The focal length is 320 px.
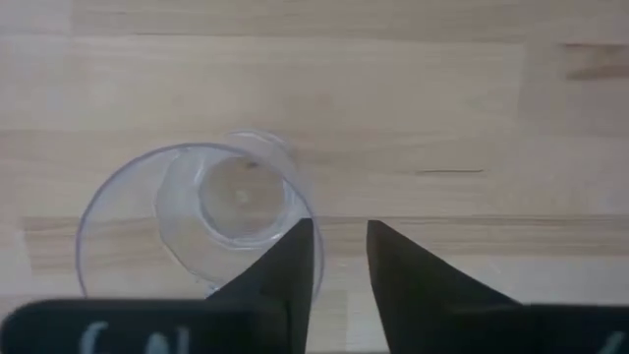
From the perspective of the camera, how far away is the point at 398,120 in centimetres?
17.5

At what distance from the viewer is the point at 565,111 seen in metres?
0.178

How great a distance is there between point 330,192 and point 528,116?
0.391ft

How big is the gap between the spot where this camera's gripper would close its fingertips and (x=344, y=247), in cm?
8.3

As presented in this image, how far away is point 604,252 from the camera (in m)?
0.199

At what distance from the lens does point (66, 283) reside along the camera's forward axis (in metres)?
0.184

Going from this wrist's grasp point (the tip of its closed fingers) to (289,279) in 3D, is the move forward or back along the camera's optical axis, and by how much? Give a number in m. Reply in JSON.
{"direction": "back", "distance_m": 0.046}

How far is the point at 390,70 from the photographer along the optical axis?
169 mm

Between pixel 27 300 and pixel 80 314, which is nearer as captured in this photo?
pixel 80 314

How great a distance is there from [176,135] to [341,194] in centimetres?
9.6

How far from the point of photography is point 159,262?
185 millimetres

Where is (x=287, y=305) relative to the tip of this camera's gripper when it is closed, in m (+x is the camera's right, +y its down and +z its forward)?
(-0.015, 0.003, -0.056)

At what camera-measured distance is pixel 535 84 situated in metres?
0.174

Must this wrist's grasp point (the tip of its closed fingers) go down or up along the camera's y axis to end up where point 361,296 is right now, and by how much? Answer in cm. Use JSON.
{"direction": "down", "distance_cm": 5.5}

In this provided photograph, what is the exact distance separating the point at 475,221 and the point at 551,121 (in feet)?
0.232

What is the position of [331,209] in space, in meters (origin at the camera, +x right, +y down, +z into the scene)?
(0.009, 0.018, 0.184)

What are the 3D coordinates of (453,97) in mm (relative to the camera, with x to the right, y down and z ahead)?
(76, -44, 173)

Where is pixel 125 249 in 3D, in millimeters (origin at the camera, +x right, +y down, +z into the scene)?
(-110, 41, 182)

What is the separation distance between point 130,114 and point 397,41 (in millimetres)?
146

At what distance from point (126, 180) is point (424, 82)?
0.171 m

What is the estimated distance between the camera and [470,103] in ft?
0.573

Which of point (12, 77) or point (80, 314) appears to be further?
point (12, 77)

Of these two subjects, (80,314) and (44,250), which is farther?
(44,250)

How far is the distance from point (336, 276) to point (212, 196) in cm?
8.7

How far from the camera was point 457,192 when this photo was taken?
18.5 centimetres
